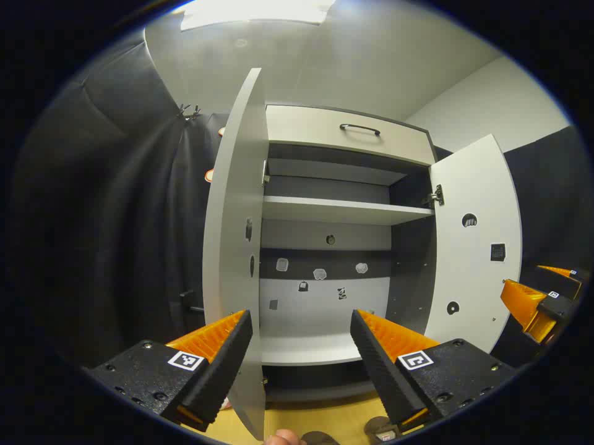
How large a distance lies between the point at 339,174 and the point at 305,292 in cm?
43.8

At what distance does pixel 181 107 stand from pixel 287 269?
2.922 ft

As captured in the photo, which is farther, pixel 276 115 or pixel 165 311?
pixel 165 311

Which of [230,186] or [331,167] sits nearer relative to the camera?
[230,186]

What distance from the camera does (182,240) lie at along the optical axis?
0.63 m

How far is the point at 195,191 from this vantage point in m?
0.65

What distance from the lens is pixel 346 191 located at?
2.116 ft

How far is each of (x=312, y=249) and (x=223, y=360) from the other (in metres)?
0.55

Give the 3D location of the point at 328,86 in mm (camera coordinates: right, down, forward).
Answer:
(247, -1260, 1224)

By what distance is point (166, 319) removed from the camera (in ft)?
1.78

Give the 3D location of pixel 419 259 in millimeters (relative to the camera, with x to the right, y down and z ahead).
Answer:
(345, 117, 470)

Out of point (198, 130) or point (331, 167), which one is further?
point (198, 130)

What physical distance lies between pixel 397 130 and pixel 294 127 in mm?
282

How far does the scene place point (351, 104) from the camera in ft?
4.65

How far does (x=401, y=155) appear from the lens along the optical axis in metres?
0.42

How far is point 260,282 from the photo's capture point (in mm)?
590

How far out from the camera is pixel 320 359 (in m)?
0.36

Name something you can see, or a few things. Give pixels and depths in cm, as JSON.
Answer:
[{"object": "dark bar handle", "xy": [361, 127], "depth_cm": 40.4}, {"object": "single shelf", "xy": [339, 211], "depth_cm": 46.6}]
